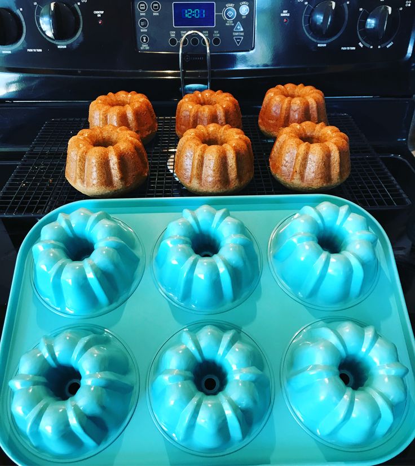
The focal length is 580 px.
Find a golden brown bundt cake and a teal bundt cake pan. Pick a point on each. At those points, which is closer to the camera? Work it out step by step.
Golden brown bundt cake: pixel (106, 161), depth ≈ 61.5 cm
Teal bundt cake pan: pixel (74, 392), depth ≈ 50.2 cm
Compare the depths: 50.2 < 61.5
Closer to the camera: teal bundt cake pan
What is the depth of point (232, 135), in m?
0.64
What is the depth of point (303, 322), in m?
0.52
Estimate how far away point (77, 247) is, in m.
0.55
